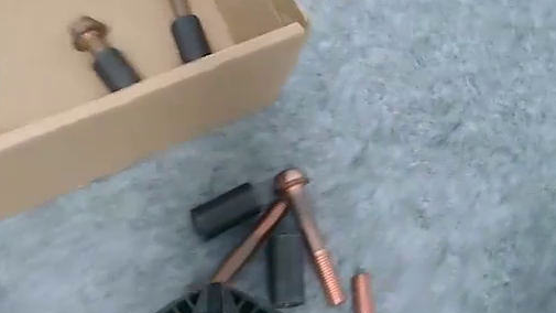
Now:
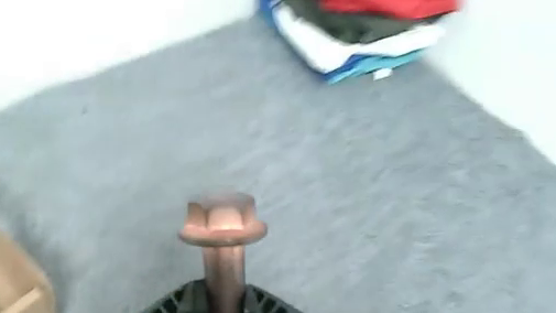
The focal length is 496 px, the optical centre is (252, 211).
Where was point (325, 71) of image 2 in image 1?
out of view
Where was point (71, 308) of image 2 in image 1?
[291, 76]
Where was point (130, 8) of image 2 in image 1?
out of view
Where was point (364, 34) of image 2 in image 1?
out of view
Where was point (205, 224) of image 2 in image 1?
moved
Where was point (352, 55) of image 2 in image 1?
out of view
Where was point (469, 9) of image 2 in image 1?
out of view
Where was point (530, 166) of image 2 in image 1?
out of view
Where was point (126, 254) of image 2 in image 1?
[360, 34]
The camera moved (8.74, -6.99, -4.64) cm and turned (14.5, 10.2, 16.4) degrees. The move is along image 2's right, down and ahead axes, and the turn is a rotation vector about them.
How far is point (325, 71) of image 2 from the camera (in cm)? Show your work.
Match in image 1: out of view, so can't triangulate
Depth ≈ 55.1 cm
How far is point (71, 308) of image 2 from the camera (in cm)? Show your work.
Match in image 1: (291, 76)
Lens distortion: small
Without the rotation = (291, 76) rotated by (-14.5, -10.2, -16.4) degrees = (182, 210)
Shift in x = 182 - 71 = 111 px
Pixels from centre = 182 - 252 = -70 px
Depth = (focal length * move right - pixels from centre * move ahead) / shift = (496 * 8.74 - (-70) * (-4.64)) / 111 = (4335.04 - 324.8) / 111 = 4010.24 / 111 = 36.1 cm
